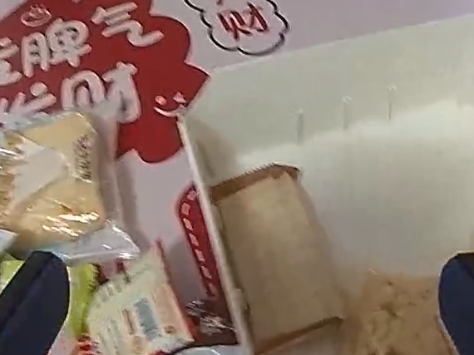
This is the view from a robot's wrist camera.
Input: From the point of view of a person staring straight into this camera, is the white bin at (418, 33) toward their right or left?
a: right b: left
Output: b
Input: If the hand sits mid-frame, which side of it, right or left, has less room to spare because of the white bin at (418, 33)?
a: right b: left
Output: a
